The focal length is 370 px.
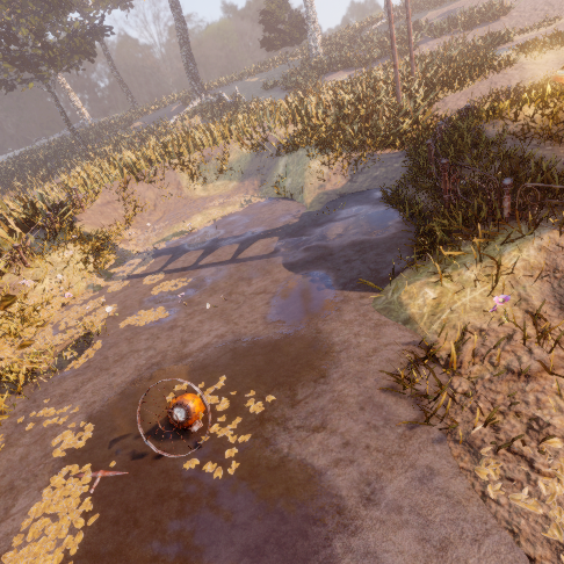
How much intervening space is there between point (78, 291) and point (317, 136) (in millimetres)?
10092

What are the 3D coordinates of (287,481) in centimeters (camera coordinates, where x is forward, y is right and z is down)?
(392, 6, 219)

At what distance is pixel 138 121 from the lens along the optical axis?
4852 centimetres

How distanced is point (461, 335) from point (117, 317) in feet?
25.0

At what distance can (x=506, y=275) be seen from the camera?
537 cm

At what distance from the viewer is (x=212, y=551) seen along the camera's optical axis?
11.4 ft

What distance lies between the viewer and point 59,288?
36.7 feet

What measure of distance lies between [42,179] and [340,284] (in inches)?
1438

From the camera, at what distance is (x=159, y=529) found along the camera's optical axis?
3835 mm

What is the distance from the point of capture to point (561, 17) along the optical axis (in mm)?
22233

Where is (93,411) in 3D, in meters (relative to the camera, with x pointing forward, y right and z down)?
(6.02, -3.12, 2.16)

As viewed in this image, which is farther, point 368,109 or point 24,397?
point 368,109

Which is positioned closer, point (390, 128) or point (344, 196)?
point (344, 196)

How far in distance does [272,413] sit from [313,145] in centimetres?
1132

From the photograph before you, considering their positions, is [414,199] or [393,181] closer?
[414,199]

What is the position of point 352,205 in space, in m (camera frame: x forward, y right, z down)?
(11.14, 2.08, -2.20)

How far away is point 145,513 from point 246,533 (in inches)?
51.9

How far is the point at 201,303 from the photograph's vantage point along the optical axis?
8372 mm

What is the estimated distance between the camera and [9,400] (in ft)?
21.9

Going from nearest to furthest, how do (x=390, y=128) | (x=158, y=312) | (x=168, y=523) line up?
(x=168, y=523) < (x=158, y=312) < (x=390, y=128)

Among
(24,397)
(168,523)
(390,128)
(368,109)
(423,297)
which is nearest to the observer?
(168,523)

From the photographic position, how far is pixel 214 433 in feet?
15.9

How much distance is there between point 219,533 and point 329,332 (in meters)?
3.32
